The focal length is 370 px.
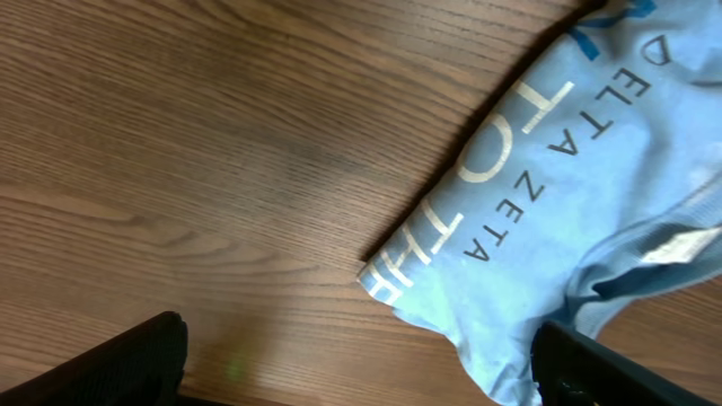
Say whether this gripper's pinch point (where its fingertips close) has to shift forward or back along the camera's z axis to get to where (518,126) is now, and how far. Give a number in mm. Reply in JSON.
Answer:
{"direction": "forward", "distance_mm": 96}

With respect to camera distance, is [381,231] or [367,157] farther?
[381,231]

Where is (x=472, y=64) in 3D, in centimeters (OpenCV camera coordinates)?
(6.2, -7.9, 20.7)

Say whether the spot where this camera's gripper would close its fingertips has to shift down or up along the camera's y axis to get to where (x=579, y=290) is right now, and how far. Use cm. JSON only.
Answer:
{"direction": "down", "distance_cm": 2.0}

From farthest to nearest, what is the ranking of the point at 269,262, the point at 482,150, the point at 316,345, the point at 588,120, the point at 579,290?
1. the point at 316,345
2. the point at 269,262
3. the point at 579,290
4. the point at 482,150
5. the point at 588,120

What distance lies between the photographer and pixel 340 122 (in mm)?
224

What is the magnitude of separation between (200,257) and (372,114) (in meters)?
0.17

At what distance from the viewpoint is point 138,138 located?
0.23 meters

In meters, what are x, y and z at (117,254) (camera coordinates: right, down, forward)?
(-0.185, 0.038, 0.275)

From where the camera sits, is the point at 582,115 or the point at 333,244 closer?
the point at 582,115

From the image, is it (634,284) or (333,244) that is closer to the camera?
(634,284)

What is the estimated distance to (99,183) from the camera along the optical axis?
0.25 meters

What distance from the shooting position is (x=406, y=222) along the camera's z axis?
0.792ft

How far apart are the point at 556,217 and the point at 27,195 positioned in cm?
34.3

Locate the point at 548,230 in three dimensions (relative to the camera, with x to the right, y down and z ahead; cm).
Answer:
(10.6, 1.5, 20.7)

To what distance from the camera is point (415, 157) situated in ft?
0.77

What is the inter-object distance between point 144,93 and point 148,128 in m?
0.02

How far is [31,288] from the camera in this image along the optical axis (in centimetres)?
29.3

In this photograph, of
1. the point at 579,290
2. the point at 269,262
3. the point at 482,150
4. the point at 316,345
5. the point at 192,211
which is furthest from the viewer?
the point at 316,345

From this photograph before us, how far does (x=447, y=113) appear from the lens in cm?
22.1

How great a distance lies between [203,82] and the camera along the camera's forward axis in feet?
0.70

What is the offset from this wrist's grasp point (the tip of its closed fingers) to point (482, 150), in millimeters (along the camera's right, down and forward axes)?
(67, -63, 107)

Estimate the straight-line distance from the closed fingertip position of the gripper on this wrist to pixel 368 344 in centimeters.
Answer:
24.5

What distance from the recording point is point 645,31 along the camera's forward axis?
0.15m

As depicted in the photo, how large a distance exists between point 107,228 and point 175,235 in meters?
0.05

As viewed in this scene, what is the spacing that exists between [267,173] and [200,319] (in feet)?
0.51

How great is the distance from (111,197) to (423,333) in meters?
0.26
